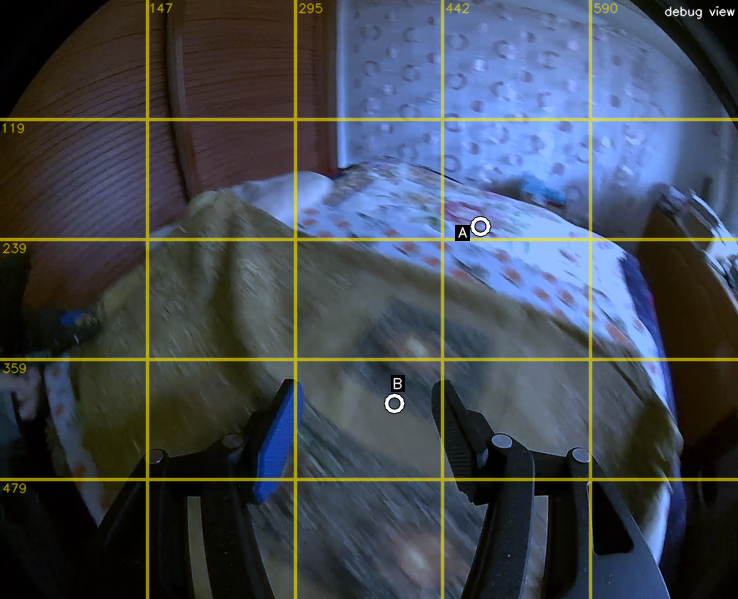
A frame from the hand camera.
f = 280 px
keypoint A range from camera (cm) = 94.5
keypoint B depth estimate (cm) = 19.6
